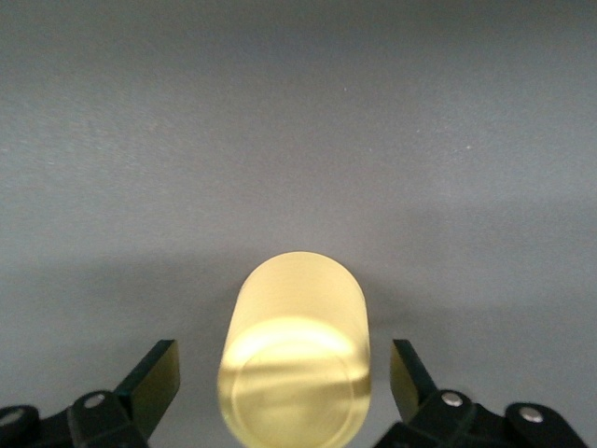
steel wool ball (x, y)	Steel wool ball not found.
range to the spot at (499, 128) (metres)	0.199
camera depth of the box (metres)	Not visible.
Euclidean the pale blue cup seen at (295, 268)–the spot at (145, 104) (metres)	Not in view.
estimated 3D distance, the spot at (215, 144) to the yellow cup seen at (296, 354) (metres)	0.124
